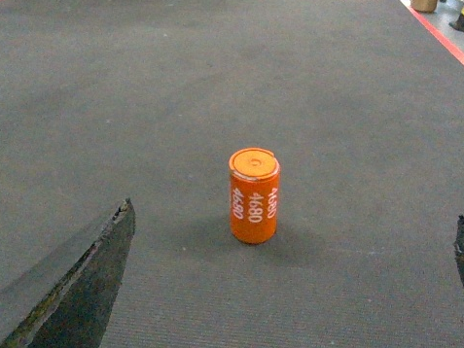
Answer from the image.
Q: Quick one: depth of the orange cap? Report lengths in cm. No need to be exact. Answer in JSON.
A: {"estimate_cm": 33}
Q: What does the orange cap measure lengthwise? Report lengths in cm. No need to be exact. Answer in JSON.
A: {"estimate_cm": 9}
Q: Is the orange cap more than 2 cm wide, edge to edge? Answer in JSON.
A: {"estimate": true}
